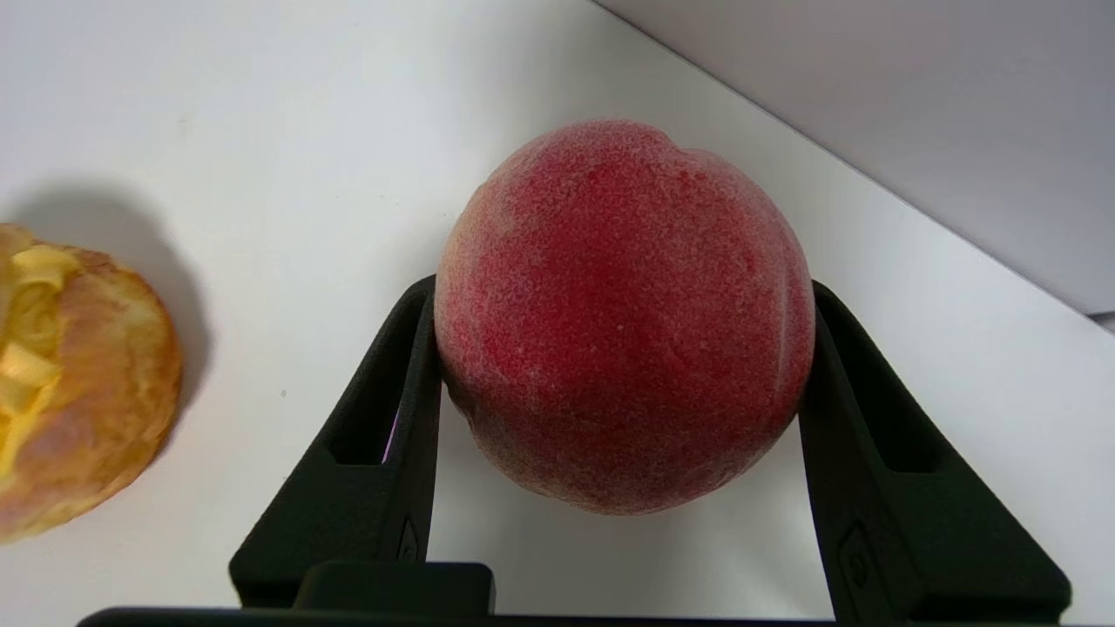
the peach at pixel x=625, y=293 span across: 3 in
